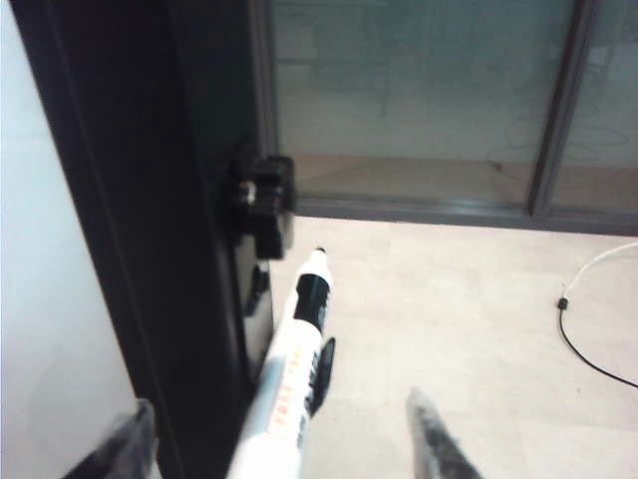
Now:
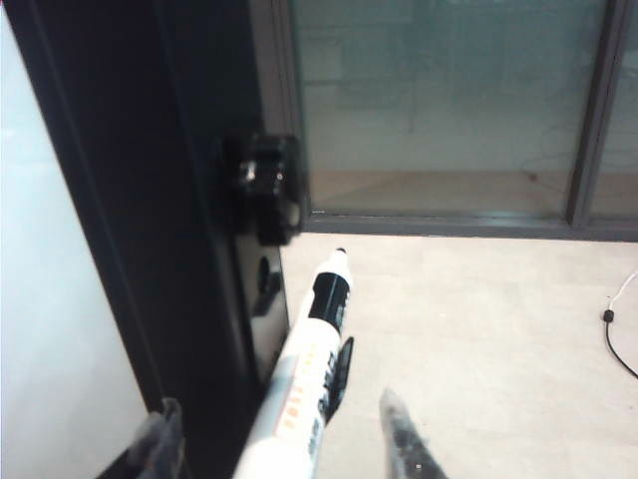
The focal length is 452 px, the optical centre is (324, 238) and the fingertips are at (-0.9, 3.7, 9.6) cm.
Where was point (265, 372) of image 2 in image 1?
[255, 370]
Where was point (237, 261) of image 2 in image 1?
[235, 270]
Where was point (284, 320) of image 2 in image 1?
[270, 320]
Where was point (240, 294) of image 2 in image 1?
[237, 301]
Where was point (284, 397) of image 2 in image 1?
[274, 396]
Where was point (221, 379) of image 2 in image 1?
[217, 379]
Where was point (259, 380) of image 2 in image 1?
[249, 378]
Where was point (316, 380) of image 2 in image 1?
[302, 380]
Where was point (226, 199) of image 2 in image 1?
[227, 215]
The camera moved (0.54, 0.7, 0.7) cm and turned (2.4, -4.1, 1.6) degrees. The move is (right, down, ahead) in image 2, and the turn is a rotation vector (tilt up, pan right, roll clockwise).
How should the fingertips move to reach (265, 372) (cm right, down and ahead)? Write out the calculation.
Match in image 1: (255, 370)
Lens distortion: small
Without the rotation = (255, 370) rotated by (-2.4, 4.1, -1.6) degrees = (291, 391)
Parallax in x = 291 − 265 = 26 px
Pixels from centre = 291 − 324 = -33 px
Depth = (focal length × move right − pixels from centre × move ahead) / parallax = (452 × 0.54 − (-33) × 0.7) / 26 = (244.08 − (-23.1)) / 26 = 267.18 / 26 = 10.3 cm
Right of the camera = (x − centre x) × depth / focal length = (265 − 324) × 10.3 / 452 = -1.3 cm
Down from the camera = (y − centre y) × depth / focal length = (372 − 238) × 10.3 / 452 = 3.1 cm
Offset = (right, down, depth) − fingertips = (-1.3, 3.1, 10.3) − (-0.9, 3.7, 9.6) = (-0.4, -0.6, 0.7) cm
Between the fingers? maybe
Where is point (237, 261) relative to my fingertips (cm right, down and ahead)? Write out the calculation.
Match in image 1: (235, 270)
Lens distortion: small
Without the rotation = (235, 270) rotated by (-2.4, 4.1, -1.6) degrees = (269, 291)
Parallax in x = 269 − 237 = 32 px
Pixels from centre = 269 − 324 = -55 px
Depth = (focal length × move right − pixels from centre × move ahead) / parallax = (452 × 0.54 − (-55) × 0.7) / 32 = (244.08 − (-38.5)) / 32 = 282.58 / 32 = 8.8 cm
Right of the camera = (x − centre x) × depth / focal length = (237 − 324) × 8.8 / 452 = -1.7 cm
Down from the camera = (y − centre y) × depth / focal length = (261 − 238) × 8.8 / 452 = 0.4 cm
Offset = (right, down, depth) − fingertips = (-1.7, 0.4, 8.8) − (-0.9, 3.7, 9.6) = (-0.8, -3.3, -0.8) cm
Between the fingers? no
